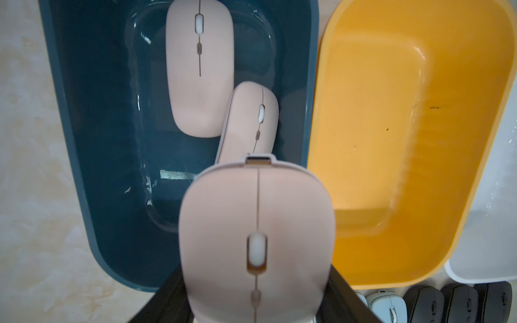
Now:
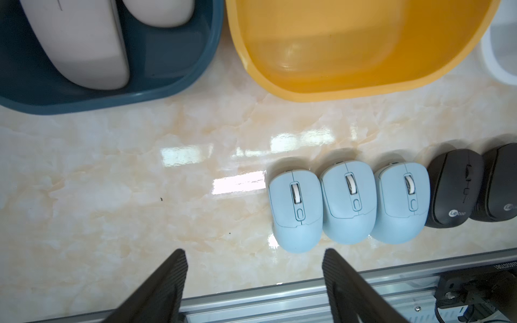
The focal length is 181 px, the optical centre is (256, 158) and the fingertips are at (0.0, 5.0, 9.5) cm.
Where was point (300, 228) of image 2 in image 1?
out of view
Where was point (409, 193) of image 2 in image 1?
[392, 322]
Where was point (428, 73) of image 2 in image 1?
[413, 278]
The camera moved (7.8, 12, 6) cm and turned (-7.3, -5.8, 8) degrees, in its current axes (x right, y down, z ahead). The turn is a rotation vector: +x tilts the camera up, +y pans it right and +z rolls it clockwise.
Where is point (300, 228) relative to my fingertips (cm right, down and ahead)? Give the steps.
Same point in image 1: out of view, so can't triangulate
Depth: about 19.8 cm
Right of the camera: about 4.8 cm
Down from the camera: about 7.2 cm
Offset = (right, down, depth) - fingertips = (4.8, 7.2, 19.8) - (0.0, 5.0, 9.5) = (4.8, 2.2, 10.3) cm
If I closed now, would that point be between the fingertips? no
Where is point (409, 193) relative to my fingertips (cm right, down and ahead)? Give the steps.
Same point in image 1: (392, 322)
Lens distortion: small, but non-square pixels can throw off triangulation
Depth: about 19.9 cm
Right of the camera: about 16.8 cm
Down from the camera: about 3.6 cm
Offset = (right, down, depth) - fingertips = (16.8, 3.6, 19.9) - (0.0, 5.0, 9.5) = (16.8, -1.4, 10.4) cm
If I closed now, would that point be between the fingertips? no
